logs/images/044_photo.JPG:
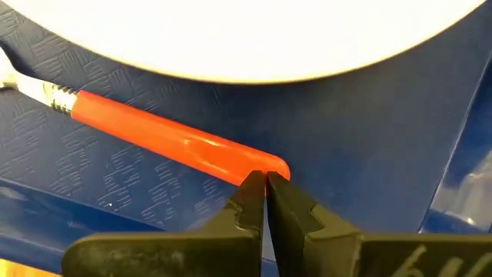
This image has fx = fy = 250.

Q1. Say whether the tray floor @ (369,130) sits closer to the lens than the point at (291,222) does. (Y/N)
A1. N

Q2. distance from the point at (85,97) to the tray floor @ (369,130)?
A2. ~5 inches

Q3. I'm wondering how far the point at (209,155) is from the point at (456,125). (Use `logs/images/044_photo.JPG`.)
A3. ~5 inches

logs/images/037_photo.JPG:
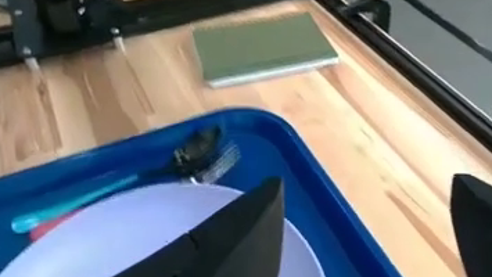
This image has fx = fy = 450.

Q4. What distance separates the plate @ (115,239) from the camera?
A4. ~16 inches

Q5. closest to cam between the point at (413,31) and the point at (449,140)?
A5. the point at (449,140)

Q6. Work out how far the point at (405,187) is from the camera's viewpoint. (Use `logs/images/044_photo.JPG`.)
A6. ~5 inches

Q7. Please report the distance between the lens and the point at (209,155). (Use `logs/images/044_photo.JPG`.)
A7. ~4 inches

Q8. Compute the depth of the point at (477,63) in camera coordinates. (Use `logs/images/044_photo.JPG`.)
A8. ~5 inches

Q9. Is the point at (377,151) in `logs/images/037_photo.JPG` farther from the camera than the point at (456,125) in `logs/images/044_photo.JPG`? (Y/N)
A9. Y

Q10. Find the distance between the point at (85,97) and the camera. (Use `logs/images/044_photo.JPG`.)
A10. ~4 inches

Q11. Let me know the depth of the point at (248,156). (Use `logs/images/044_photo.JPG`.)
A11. ~4 inches

